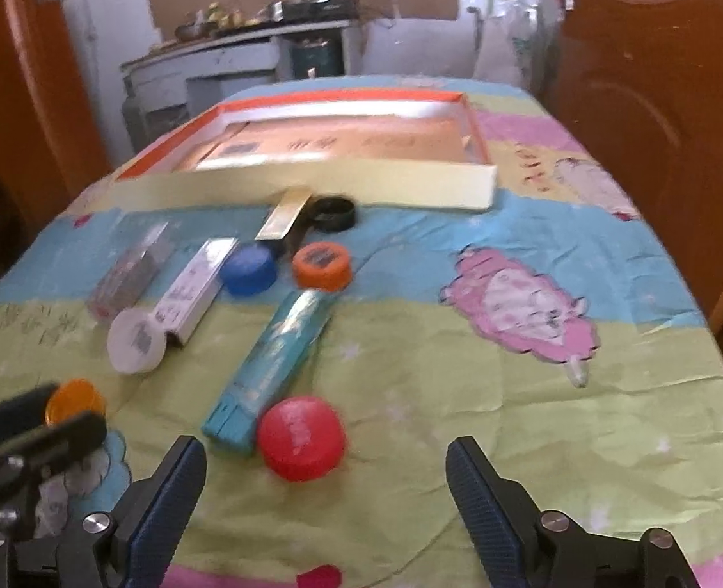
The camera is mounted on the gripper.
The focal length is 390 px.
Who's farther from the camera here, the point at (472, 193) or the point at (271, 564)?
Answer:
The point at (472, 193).
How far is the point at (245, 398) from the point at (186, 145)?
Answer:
34.5 centimeters.
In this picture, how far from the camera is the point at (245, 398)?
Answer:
13.9 centimeters.
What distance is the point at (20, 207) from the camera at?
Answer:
27.6 centimeters.
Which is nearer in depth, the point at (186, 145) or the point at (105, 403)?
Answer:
The point at (105, 403).
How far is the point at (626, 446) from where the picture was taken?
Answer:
12.4 centimeters.
